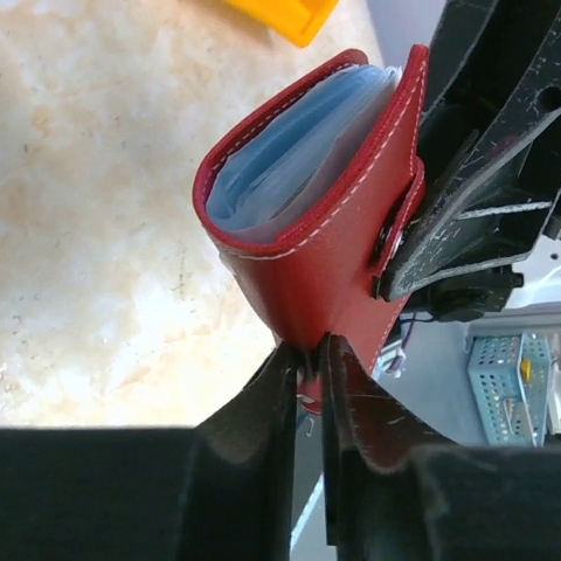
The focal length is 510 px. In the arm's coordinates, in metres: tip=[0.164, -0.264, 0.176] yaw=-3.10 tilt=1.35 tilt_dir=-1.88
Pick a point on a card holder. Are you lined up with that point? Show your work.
Card holder: pixel (309, 274)
Spot straight below the gripper: (23, 374)
Offset right in the picture ≈ -0.035 m, ignoring height (the point only appears right of the landing spot because of the viewpoint)
Offset up in the picture ≈ 0.010 m
Picture right, in the arm's axes = (cos(yaw), sin(yaw)) = (cos(-3.10), sin(-3.10)) = (-0.999, -0.042)
Picture up, in the arm's axes = (-sin(yaw), cos(yaw)) = (0.042, -0.999)
Move = offset right × picture right + offset up × picture up = -0.035 × (-0.999, -0.042) + 0.010 × (0.042, -0.999) = (0.035, -0.009) m
Goal = tip + move = (0.164, -0.264) + (0.035, -0.009) = (0.199, -0.273) m
Distance to move = √(0.035² + (-0.009)²) = 0.036 m
Lined up (within 0.02 m)? 0.036 ≥ 0.02, so no
